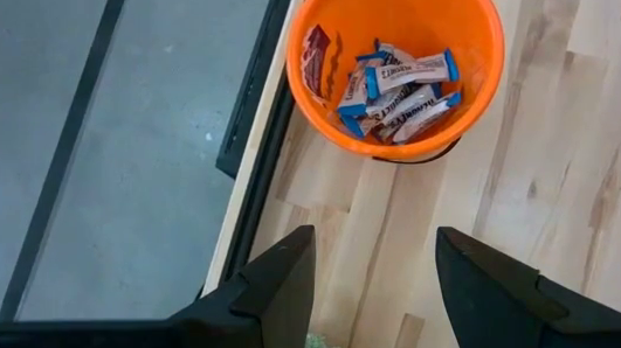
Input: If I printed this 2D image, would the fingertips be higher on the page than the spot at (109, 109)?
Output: No.
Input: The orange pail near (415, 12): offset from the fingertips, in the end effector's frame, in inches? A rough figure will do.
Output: Measured from the fingertips in the gripper's frame, the orange pail near (415, 12) lies 2 inches right, 3 inches up and 12 inches forward.
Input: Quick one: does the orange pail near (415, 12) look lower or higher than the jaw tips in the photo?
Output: In the photo, the orange pail near (415, 12) appears higher than the jaw tips.
